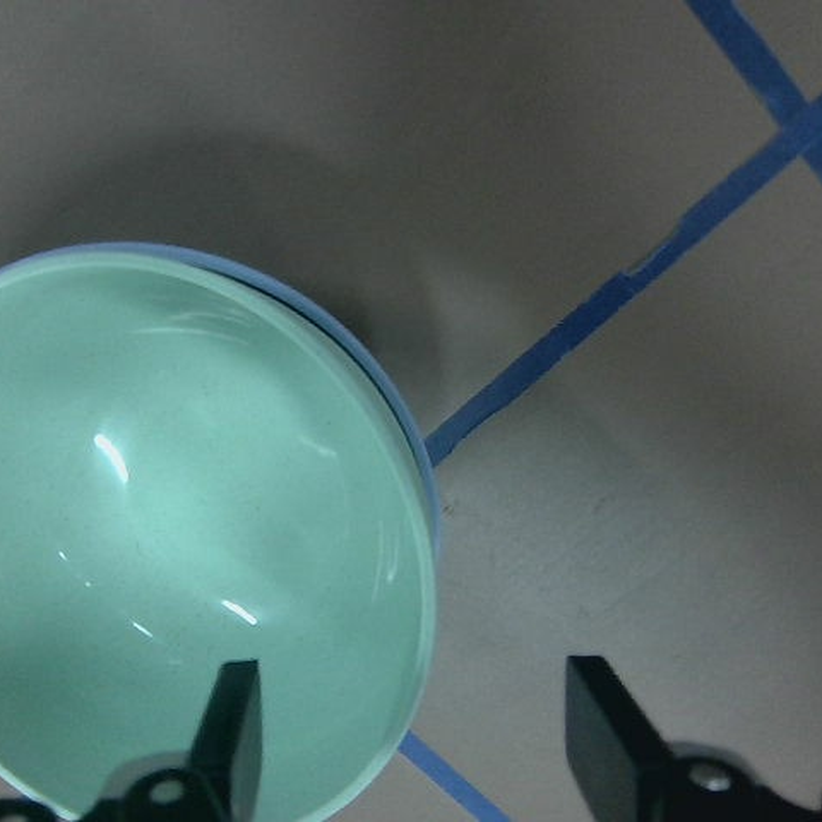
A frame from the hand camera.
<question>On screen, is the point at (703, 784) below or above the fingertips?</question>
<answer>The point at (703, 784) appears below the fingertips in the image.</answer>
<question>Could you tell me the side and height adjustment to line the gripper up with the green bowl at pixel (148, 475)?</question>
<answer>8.0 centimeters to the left and 2.5 centimeters up to line up with the green bowl.</answer>
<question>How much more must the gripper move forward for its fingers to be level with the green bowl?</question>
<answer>Something like 10.7 centimeters.</answer>
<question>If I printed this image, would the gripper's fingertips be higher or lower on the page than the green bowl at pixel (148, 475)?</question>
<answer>In the image, the gripper's fingertips appear lower than the green bowl at pixel (148, 475).</answer>
